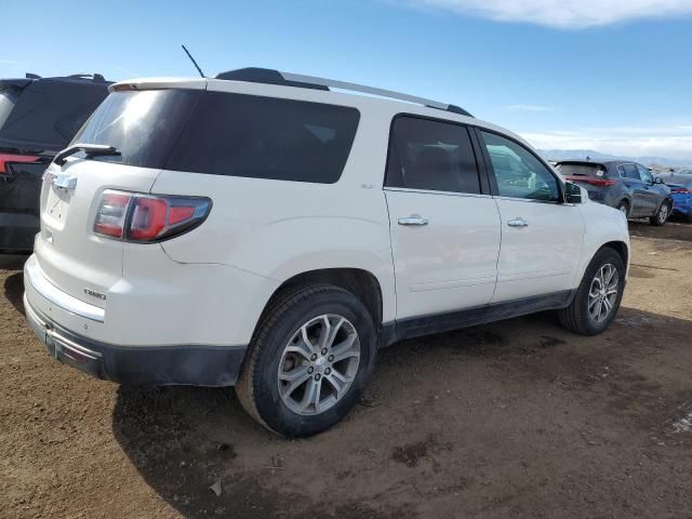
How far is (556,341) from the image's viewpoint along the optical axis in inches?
196

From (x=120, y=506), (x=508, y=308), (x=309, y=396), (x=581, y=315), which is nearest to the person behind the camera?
(x=120, y=506)

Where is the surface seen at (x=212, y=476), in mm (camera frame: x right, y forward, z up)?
(-649, 2705, -1053)

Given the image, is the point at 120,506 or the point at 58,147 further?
the point at 58,147

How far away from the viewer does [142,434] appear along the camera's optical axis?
303cm

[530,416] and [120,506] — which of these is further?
[530,416]

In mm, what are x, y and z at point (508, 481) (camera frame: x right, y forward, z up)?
(814, 2785, -1111)

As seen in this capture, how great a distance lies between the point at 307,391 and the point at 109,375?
1025mm

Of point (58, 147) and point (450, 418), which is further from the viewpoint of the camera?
point (58, 147)

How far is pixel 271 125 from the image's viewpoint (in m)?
2.86

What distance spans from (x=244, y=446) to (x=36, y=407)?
4.28ft

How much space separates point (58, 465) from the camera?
2727 millimetres

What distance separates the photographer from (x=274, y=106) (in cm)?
288

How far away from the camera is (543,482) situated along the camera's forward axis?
2.79 meters

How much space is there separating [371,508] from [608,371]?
2660 mm

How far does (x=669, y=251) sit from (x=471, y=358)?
27.5ft

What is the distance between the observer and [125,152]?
267 cm

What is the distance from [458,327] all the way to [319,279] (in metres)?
1.32

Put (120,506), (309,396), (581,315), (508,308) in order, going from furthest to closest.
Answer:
(581,315)
(508,308)
(309,396)
(120,506)

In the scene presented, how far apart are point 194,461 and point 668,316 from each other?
17.9 ft

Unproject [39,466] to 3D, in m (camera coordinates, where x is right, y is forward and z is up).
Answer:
(-1.49, 2.71, -1.01)

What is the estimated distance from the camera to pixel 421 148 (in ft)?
11.7

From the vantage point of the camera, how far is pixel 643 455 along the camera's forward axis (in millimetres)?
3098
